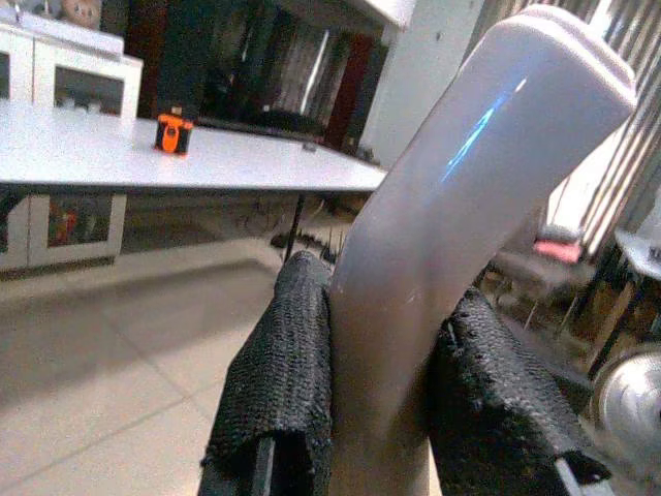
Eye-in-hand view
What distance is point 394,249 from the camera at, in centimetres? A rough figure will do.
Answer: roughly 7 cm
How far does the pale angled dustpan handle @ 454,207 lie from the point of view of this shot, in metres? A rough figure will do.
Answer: roughly 0.07 m
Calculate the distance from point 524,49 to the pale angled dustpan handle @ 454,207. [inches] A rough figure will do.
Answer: roughly 1 in
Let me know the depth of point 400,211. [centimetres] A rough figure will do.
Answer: roughly 7 cm
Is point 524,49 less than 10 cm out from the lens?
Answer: yes
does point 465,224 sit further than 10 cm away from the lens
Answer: no
